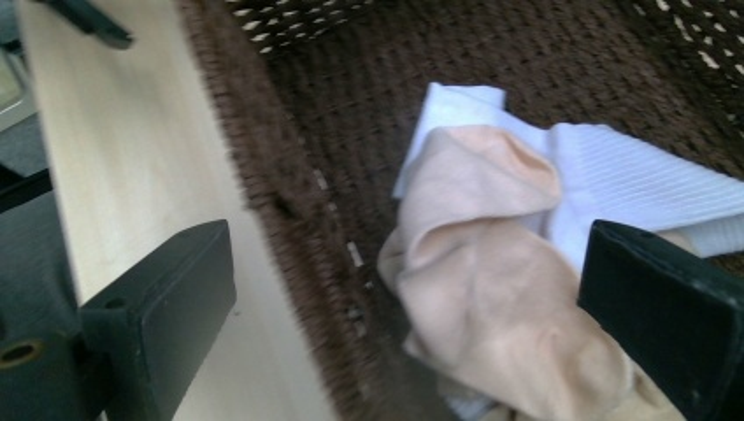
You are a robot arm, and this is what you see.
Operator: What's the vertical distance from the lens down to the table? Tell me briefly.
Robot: The camera is at 9.0 in.
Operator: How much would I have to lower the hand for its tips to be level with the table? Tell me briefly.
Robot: The tips are 4.7 in up.
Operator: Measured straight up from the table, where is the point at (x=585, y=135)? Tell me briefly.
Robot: Its height is 0.9 in.
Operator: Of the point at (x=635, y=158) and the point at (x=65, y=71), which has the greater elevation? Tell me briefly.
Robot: The point at (x=635, y=158) is higher.
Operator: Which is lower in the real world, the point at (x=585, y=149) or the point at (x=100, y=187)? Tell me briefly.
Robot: It's the point at (x=100, y=187).
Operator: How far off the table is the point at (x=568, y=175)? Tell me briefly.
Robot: Its height is 0.8 in.
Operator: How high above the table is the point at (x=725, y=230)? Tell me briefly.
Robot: Its height is 0.8 in.
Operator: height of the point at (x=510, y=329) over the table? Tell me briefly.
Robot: Its height is 1.1 in.
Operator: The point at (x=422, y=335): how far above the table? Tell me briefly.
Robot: Its height is 1.8 in.
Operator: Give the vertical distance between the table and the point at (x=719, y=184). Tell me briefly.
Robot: It's 1.4 in up.
